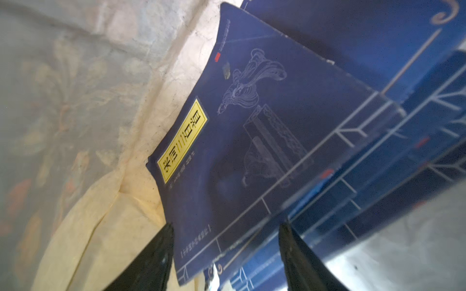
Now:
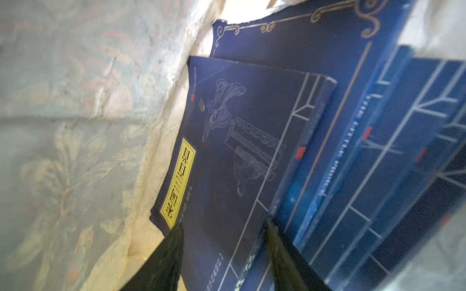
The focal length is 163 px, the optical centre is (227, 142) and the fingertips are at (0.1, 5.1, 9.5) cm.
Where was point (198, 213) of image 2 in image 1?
[195, 179]
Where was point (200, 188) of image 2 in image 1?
[203, 158]
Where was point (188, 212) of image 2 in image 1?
[185, 174]
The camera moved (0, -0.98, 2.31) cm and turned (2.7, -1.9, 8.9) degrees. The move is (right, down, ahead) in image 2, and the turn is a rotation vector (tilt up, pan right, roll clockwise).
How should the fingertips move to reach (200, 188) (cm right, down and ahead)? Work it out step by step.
Match in image 1: (203, 158)
Lens distortion: small, but non-square pixels can throw off triangulation
Estimated depth ≈ 14.3 cm
Right of the camera ≈ -2.4 cm
Down from the camera ≈ 3.7 cm
Offset = (right, down, depth) − fingertips = (-2.4, 3.7, 14.3) − (0.1, 5.1, 9.5) = (-2.5, -1.4, 4.8) cm
Between the fingers? no
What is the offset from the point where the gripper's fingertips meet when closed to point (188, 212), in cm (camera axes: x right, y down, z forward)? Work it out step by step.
Match in image 1: (185, 174)
Lens distortion: small, but non-square pixels can throw off triangulation
Estimated depth ≈ 15.2 cm
Right of the camera ≈ -3.6 cm
Down from the camera ≈ 6.1 cm
Offset = (right, down, depth) − fingertips = (-3.6, 6.1, 15.2) − (0.1, 5.1, 9.5) = (-3.7, 1.0, 5.7) cm
Between the fingers? no
